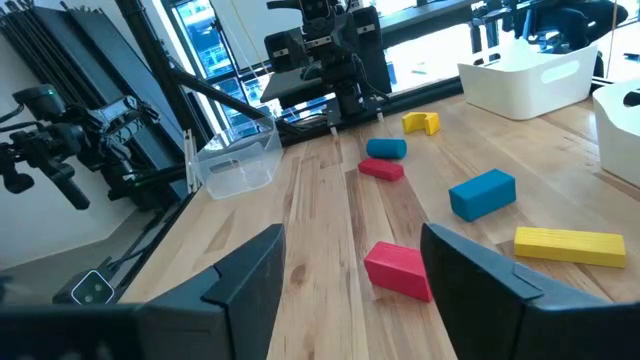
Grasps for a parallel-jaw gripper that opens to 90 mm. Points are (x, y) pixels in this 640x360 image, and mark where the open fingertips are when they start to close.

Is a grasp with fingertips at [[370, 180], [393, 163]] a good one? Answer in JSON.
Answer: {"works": true}

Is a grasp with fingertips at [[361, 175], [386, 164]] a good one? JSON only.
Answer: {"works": true}

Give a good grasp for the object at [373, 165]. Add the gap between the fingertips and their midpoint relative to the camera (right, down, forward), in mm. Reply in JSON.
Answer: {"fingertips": [[367, 177], [407, 167]], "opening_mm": 61, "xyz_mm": [90, -12, 484]}

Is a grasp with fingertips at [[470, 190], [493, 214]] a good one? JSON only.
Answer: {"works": true}

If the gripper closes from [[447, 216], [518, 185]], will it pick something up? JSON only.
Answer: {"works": true}

